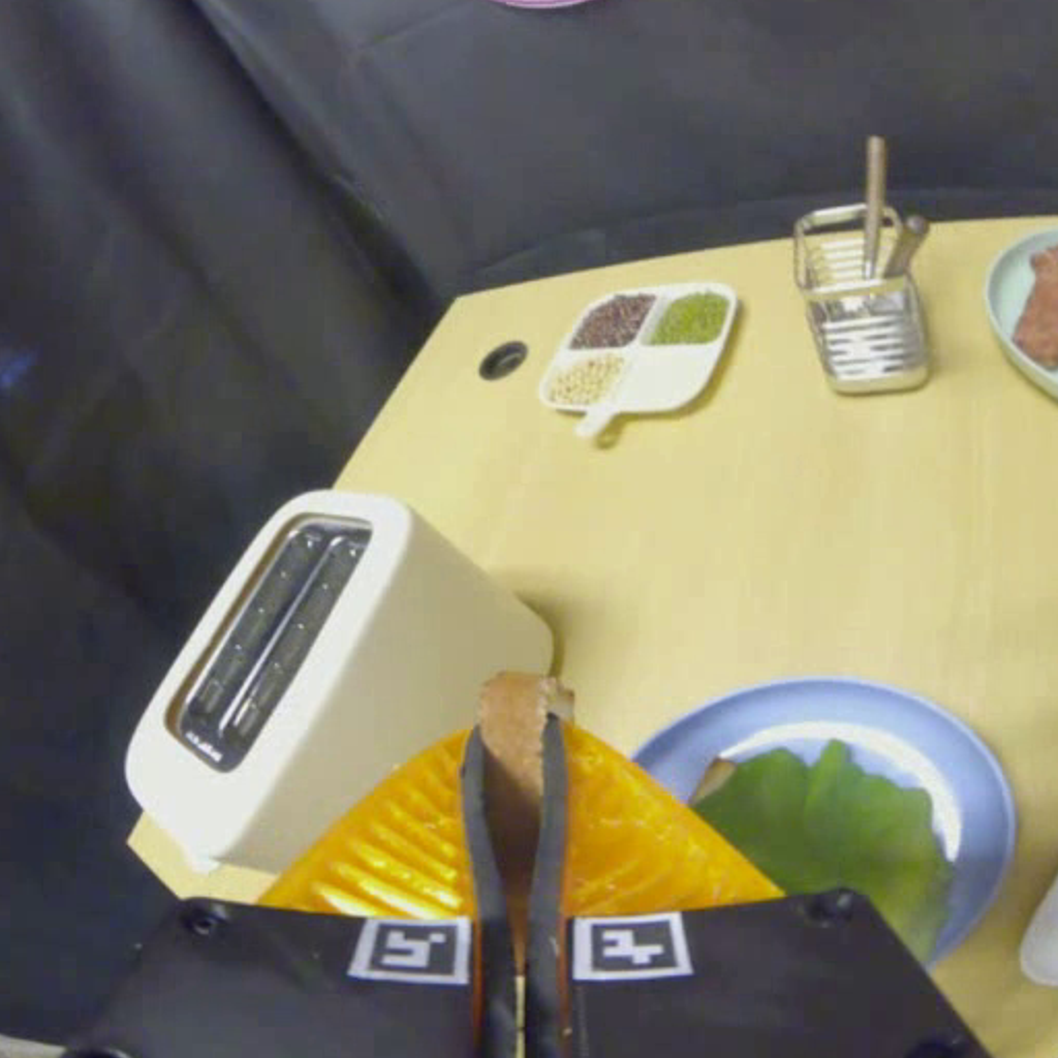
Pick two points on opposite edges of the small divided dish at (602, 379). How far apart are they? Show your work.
Actual size ≈ 18.0 cm
Edges: (537, 387), (735, 319)
Size in the image = √((735 - 537)² + (387 - 319)²) = 209 px
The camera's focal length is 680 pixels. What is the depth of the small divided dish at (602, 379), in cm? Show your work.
Distance from the camera = focal length × actual size / size in the image = 680 × 18.0 / 209 = 58.6 cm
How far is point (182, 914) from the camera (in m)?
0.060
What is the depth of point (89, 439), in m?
0.666
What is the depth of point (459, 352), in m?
0.750
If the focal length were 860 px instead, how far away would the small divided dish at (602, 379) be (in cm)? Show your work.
Distance from the camera = focal length × actual size / size in the image = 860 × 18.0 / 209 = 74.1 cm
